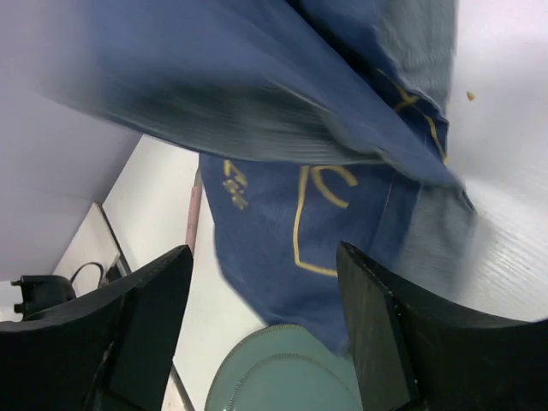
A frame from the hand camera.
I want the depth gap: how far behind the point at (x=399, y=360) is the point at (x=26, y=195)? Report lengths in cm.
Around 55.0 cm.
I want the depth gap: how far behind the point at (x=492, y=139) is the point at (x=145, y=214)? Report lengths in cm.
Around 30.9 cm.
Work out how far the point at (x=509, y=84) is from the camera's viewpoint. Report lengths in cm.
Around 26.3 cm.
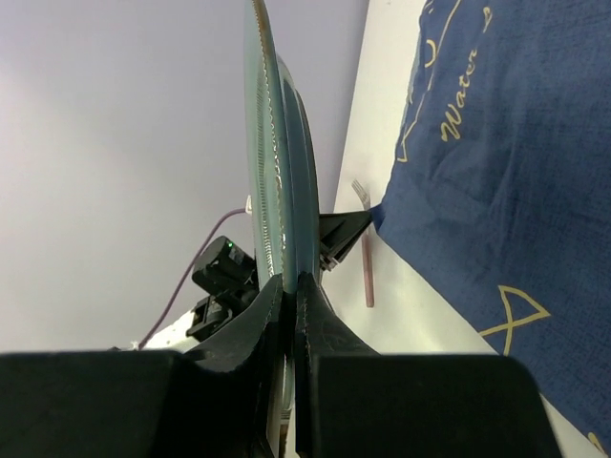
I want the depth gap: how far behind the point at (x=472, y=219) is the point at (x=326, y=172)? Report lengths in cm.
Around 53.2 cm.
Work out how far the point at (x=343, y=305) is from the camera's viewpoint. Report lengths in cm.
Around 68.6 cm.
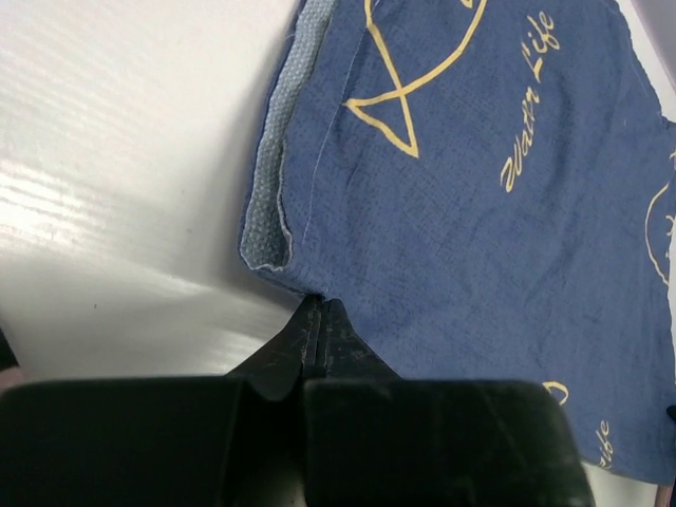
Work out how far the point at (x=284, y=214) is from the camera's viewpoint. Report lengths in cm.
Around 16.4 cm.
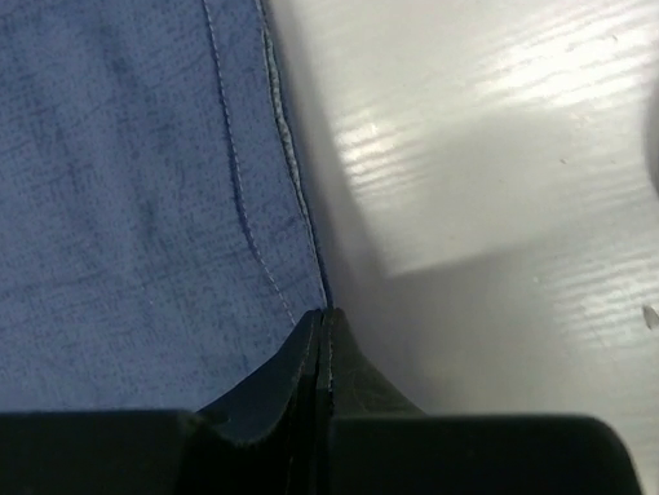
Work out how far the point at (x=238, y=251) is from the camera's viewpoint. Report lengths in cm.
Around 17.3 cm.
